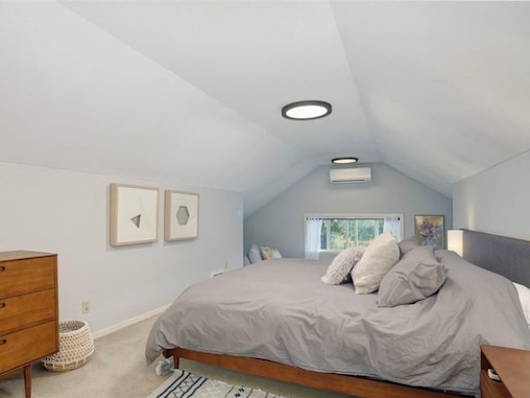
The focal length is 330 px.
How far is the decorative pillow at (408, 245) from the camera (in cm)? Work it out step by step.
Edges: (399, 250), (417, 239)
True size ≈ 18.8 cm
Size in pixels = √((417 - 399)² + (250 - 239)²) = 21 px
Distance from the camera = focal length · true size / size in pixels = 330 · 18.8 / 21 = 295.4 cm
